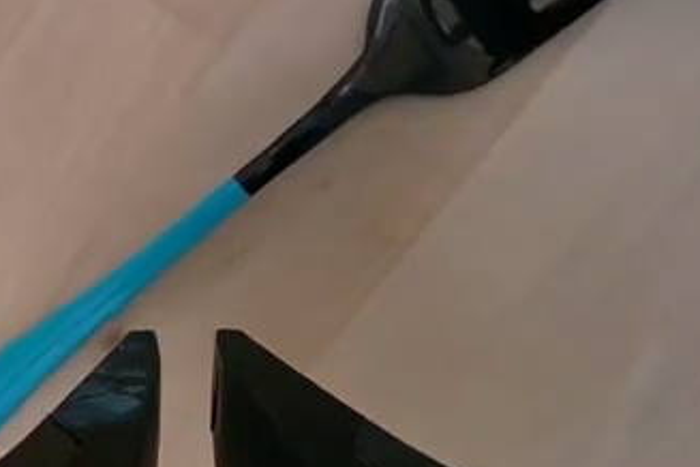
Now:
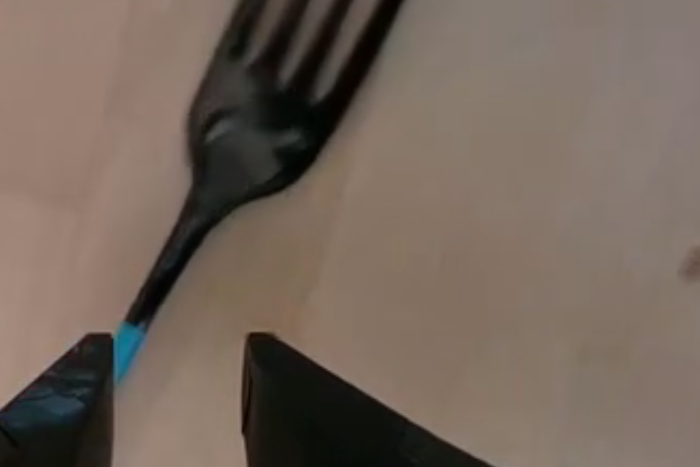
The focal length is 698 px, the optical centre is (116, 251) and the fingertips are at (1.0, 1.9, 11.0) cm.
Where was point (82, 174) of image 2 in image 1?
[242, 4]
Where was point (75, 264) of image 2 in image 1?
[198, 101]
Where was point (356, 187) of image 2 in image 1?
[536, 109]
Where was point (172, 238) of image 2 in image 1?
[324, 101]
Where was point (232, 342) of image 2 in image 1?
[328, 239]
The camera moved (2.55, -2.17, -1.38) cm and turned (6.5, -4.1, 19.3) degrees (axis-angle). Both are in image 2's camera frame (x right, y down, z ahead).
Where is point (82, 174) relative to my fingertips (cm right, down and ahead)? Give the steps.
Same point in image 1: (242, 4)
Lens distortion: small
Without the rotation = (242, 4) rotated by (-6.5, 4.1, -19.3) degrees = (214, 52)
Disparity in x = 214 − 82 = 132 px
Pixels from centre = 214 − 116 = 98 px
Depth = (focal length × move right − pixels from centre × move ahead) ÷ disparity = (698 × 2.55 − 98 × (-1.38)) ÷ 132 = (1779.9 − (-135.24)) ÷ 132 = 1915.14 ÷ 132 = 14.5 cm
Right of the camera = (x − centre x) × depth ÷ focal length = (82 − 116) × 14.5 ÷ 698 = -0.7 cm
Down from the camera = (y − centre y) × depth ÷ focal length = (174 − 251) × 14.5 ÷ 698 = -1.6 cm
Offset = (right, down, depth) − fingertips = (-0.7, -1.6, 14.5) − (1.0, 1.9, 11.0) = (-1.7, -3.5, 3.5) cm
Between the fingers? no
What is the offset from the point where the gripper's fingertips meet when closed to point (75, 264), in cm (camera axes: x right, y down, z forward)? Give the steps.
Same point in image 1: (198, 101)
Lens distortion: small
Without the rotation = (198, 101) rotated by (-6.5, 4.1, -19.3) degrees = (205, 153)
Disparity in x = 205 − 75 = 130 px
Pixels from centre = 205 − 116 = 89 px
Depth = (focal length × move right − pixels from centre × move ahead) ÷ disparity = (698 × 2.55 − 89 × (-1.38)) ÷ 130 = (1779.9 − (-122.82)) ÷ 130 = 1902.72 ÷ 130 = 14.6 cm
Right of the camera = (x − centre x) × depth ÷ focal length = (75 − 116) × 14.6 ÷ 698 = -0.9 cm
Down from the camera = (y − centre y) × depth ÷ focal length = (264 − 251) × 14.6 ÷ 698 = 0.3 cm
Offset = (right, down, depth) − fingertips = (-0.9, 0.3, 14.6) − (1.0, 1.9, 11.0) = (-1.9, -1.6, 3.6) cm
Between the fingers? no
